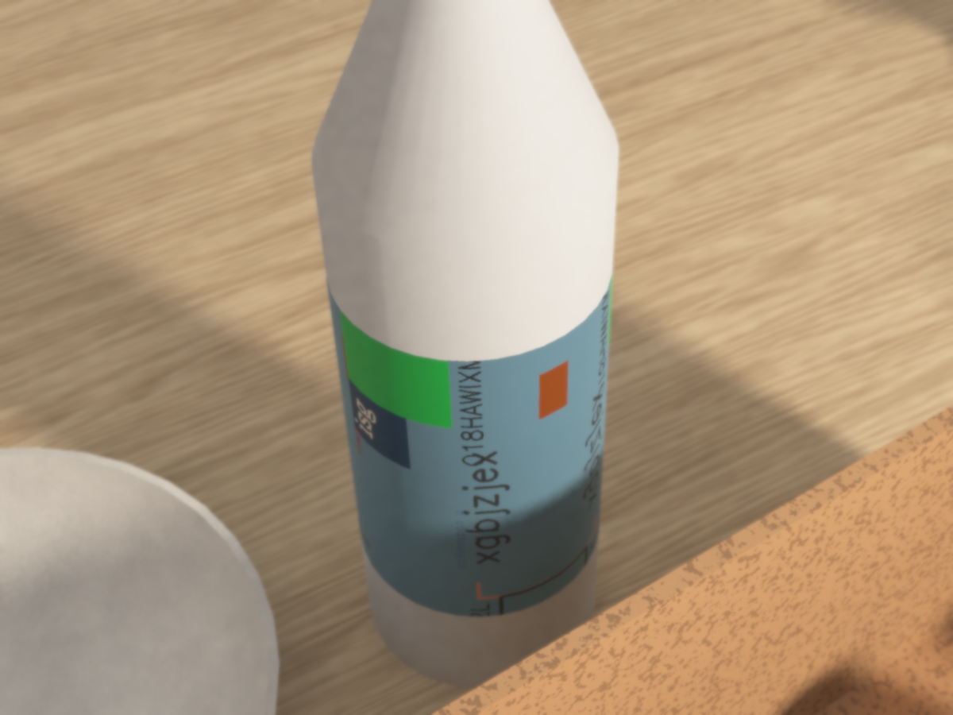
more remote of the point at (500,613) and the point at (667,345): the point at (667,345)
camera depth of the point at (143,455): 55cm
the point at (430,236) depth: 34cm
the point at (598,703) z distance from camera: 37cm
